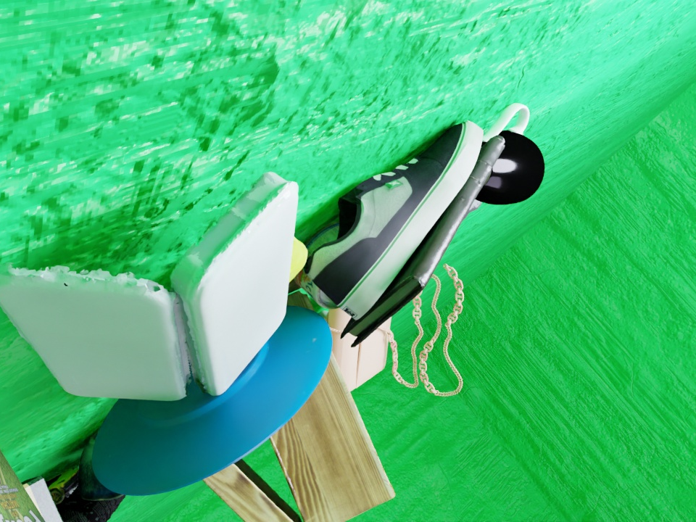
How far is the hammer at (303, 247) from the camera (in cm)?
79.8
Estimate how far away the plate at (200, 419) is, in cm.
56.1
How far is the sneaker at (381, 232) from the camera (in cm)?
62.0
